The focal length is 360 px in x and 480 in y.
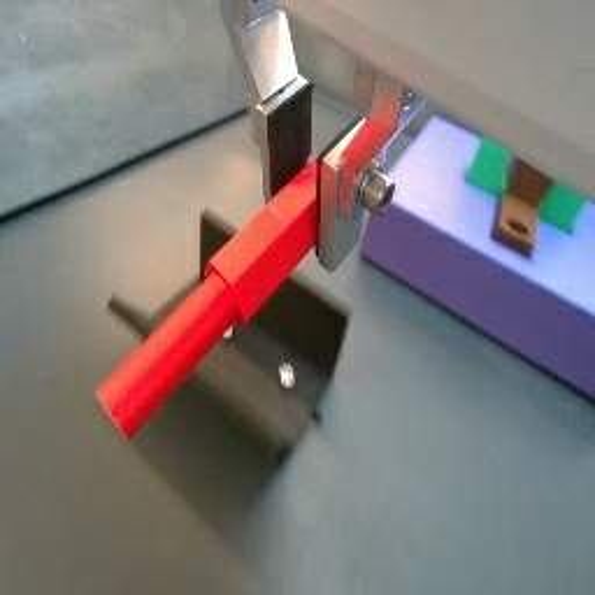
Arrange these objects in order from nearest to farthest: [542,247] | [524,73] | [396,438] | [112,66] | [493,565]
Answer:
[524,73] < [493,565] < [396,438] < [542,247] < [112,66]

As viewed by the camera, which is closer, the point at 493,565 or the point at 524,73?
the point at 524,73

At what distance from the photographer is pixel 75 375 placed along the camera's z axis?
22.1 centimetres

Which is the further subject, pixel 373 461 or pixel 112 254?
pixel 112 254

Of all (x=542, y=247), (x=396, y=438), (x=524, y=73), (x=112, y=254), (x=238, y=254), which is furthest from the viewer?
(x=542, y=247)

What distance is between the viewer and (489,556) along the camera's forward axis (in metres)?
0.200

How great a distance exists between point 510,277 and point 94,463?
30.3 cm

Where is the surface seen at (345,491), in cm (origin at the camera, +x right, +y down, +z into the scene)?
(3.1, 8.4, 20.8)

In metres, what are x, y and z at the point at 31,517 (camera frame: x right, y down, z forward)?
(-0.125, 0.079, 0.173)

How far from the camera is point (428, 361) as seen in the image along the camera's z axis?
0.284 meters

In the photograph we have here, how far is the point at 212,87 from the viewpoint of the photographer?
1.534ft

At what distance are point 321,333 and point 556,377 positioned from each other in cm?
21.1

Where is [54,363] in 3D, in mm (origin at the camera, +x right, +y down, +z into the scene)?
(-147, 31, 223)

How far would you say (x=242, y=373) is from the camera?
23.6 cm

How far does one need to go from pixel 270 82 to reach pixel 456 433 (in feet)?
0.695

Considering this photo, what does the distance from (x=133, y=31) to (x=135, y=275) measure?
245mm

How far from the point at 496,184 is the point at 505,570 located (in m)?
0.266

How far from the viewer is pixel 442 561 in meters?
0.195

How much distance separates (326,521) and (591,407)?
0.238 metres

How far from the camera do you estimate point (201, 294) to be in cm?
12.4

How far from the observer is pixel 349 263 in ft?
1.122

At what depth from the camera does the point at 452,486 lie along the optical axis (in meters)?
0.222

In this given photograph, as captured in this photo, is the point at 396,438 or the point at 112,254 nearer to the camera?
the point at 396,438
